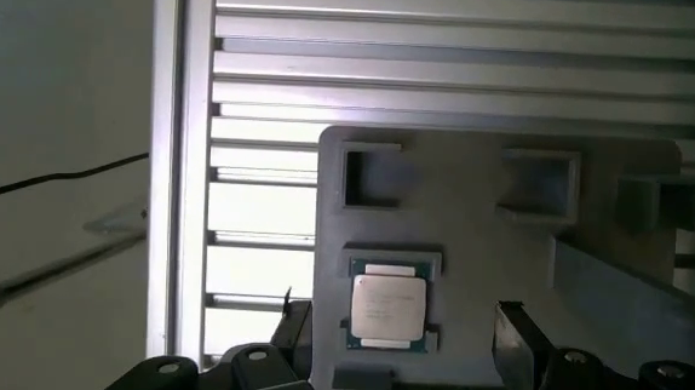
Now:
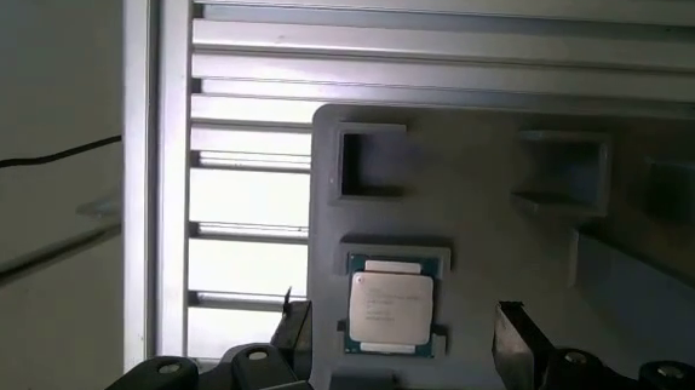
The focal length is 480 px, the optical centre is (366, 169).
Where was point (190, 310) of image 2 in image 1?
[207, 311]
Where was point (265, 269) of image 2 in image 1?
[276, 273]
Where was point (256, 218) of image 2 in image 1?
[268, 227]
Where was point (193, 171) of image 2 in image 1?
[211, 185]
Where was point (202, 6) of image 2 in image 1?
[222, 40]
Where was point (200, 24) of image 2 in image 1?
[220, 56]
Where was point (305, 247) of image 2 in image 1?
[312, 253]
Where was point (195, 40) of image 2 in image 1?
[216, 69]
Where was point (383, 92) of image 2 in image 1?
[383, 115]
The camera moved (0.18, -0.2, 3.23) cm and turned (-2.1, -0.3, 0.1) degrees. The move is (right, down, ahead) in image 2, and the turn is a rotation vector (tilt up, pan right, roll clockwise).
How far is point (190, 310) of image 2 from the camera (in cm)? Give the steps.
Match in image 1: (207, 311)
Lens distortion: small
Without the rotation = (207, 311) rotated by (2.1, 0.3, -0.1) degrees = (212, 292)
Shift in x = 212 - 190 = 22 px
Pixels from centre = 212 - 366 = -154 px
Depth = (focal length · move right - pixels from centre · move ahead) / shift = (480 · 0.18 - (-154) · 3.23) / 22 = (86.4 - (-497.42)) / 22 = 583.82 / 22 = 26.5 cm
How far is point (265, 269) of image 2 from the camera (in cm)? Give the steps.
Match in image 1: (276, 273)
Lens distortion: small
Without the rotation = (276, 273) rotated by (2.1, 0.3, -0.1) degrees = (279, 255)
Shift in x = 279 - 265 = 14 px
Pixels from centre = 279 - 366 = -87 px
Depth = (focal length · move right - pixels from centre · move ahead) / shift = (480 · 0.18 - (-87) · 3.23) / 14 = (86.4 - (-281.01)) / 14 = 367.41 / 14 = 26.2 cm
